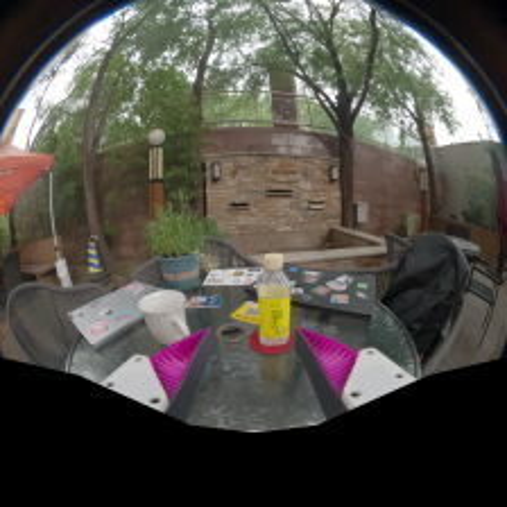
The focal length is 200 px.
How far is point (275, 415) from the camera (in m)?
0.156
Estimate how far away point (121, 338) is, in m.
0.272
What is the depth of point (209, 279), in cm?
59.2
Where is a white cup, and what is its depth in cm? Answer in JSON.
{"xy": [170, 320], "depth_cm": 27.5}
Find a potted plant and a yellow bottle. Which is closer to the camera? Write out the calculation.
Potted plant: at (182, 265), depth ≈ 53.0 cm
Yellow bottle: at (272, 290), depth ≈ 27.1 cm
Depths: 27.1 < 53.0
Closer to the camera: yellow bottle
